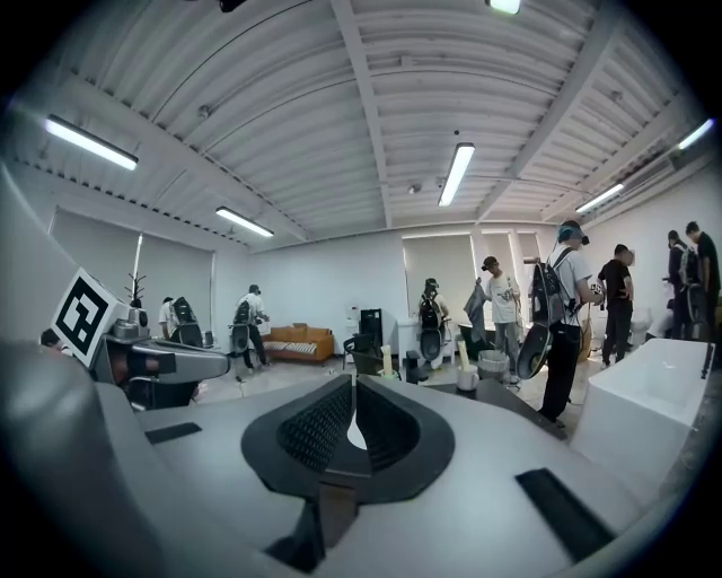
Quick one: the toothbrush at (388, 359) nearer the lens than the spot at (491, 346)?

Yes.

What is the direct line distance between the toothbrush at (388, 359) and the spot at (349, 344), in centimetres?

237.1 centimetres.

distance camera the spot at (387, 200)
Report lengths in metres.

2.415 metres.

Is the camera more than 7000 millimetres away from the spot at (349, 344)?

No.

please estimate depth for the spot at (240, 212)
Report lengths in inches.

99.5 inches.

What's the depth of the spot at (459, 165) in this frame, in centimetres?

142.9 centimetres.

